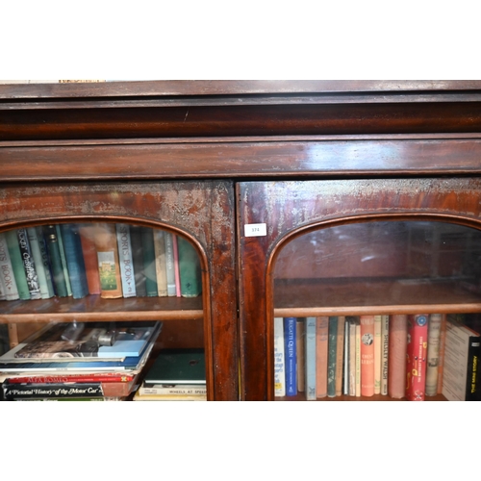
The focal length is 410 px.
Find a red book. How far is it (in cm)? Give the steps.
Pixel: (417, 357)
Edges: (415, 400), (417, 314)
Size in pixels = √((417 − 415)² + (400 − 314)²) = 86 px
Real size ≈ 23.3 cm
Distance from the camera = focal length × real size ÷ size in pixels = 410 × 23.3 ÷ 86 = 111.1 cm
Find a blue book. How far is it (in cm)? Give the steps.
Pixel: (310, 359)
Edges: (310, 317), (310, 400)
Size in pixels = 400 − 317 = 83 px
Real size ≈ 22.1 cm
Distance from the camera = focal length × real size ÷ size in pixels = 410 × 22.1 ÷ 83 = 109.2 cm
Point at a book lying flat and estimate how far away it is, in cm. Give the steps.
Pixel: (177, 367)
Edges: (145, 375), (205, 363)
Size in pixels = √((205 − 145)² + (375 − 363)²) = 61 px
Real size ≈ 15.8 cm
Distance from the camera = focal length × real size ÷ size in pixels = 410 × 15.8 ÷ 61 = 106.2 cm
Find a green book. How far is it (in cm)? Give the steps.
Pixel: (17, 265)
Edges: (10, 231), (25, 299)
Size in pixels = √((25 − 10)² + (299 − 231)²) = 70 px
Real size ≈ 17.7 cm
Distance from the camera = focal length × real size ÷ size in pixels = 410 × 17.7 ÷ 70 = 103.7 cm
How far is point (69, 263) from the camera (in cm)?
105.4
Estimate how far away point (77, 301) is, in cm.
104.3
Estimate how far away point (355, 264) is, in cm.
104.6
